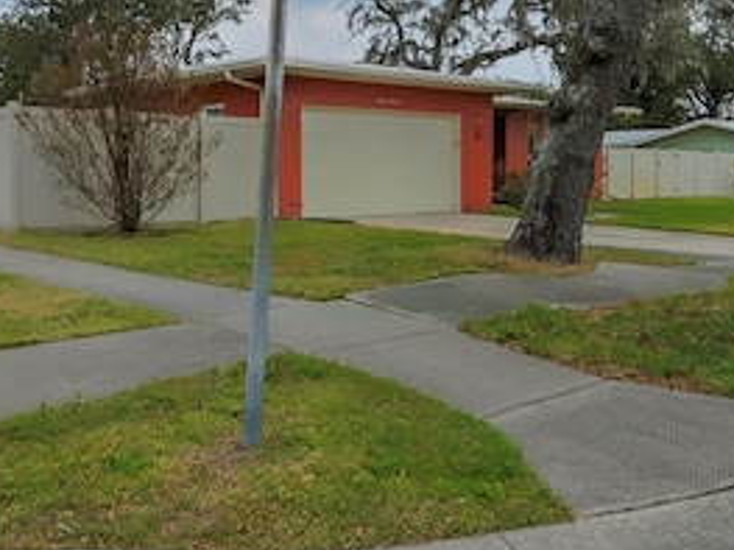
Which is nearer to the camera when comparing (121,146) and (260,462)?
(260,462)

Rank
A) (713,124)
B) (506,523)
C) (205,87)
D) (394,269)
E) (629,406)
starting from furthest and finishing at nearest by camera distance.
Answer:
1. (713,124)
2. (205,87)
3. (394,269)
4. (629,406)
5. (506,523)

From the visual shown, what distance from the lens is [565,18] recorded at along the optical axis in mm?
32221

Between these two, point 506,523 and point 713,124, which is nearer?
point 506,523

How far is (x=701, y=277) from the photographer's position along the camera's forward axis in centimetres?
1089

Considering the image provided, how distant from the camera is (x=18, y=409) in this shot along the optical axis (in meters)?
5.08

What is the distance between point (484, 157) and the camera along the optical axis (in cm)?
2234

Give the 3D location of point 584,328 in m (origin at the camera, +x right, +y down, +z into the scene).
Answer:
(1.71, 0.39, 7.37)

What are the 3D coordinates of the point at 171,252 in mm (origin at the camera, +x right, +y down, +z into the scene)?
(-2567, -315, 11855)

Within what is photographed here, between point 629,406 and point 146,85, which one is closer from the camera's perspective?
point 629,406

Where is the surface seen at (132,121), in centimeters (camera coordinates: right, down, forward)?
(-353, -232, 1338)

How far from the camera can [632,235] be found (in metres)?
17.3

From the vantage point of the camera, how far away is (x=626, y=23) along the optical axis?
1064 cm

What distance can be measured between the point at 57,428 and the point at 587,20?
838 centimetres

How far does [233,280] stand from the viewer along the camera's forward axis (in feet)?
31.8

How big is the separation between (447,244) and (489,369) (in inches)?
254

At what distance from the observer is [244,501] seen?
13.0 ft

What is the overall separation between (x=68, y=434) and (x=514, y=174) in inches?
808

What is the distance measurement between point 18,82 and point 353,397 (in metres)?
34.5

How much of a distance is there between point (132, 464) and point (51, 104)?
1088cm

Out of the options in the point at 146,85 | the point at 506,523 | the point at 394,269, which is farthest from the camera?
the point at 146,85

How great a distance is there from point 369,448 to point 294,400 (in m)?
0.79

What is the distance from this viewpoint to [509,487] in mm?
4315
